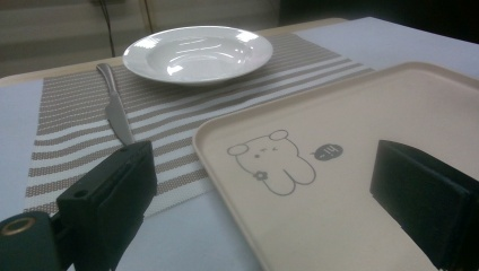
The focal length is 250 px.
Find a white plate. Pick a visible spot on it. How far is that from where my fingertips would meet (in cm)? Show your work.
Where the fingertips would meet: pixel (260, 151), depth ≈ 11.4 cm
White plate: pixel (194, 55), depth ≈ 39.8 cm
Forward = object depth − fingertip depth = 39.8 − 11.4 = 28.4 cm
Right of the fingertips ≈ -8.2 cm
Down from the fingertips ≈ -13.7 cm
Total distance = √(forward² + right² + down²) = √(28.4² + (-8.2)² + (-13.7)²) = 32.6 cm
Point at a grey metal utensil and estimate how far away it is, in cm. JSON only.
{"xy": [115, 111], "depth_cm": 28.2}
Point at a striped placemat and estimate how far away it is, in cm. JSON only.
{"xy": [168, 108], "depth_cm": 29.1}
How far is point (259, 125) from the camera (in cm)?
26.2
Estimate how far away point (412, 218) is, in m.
0.075
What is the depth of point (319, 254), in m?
0.159
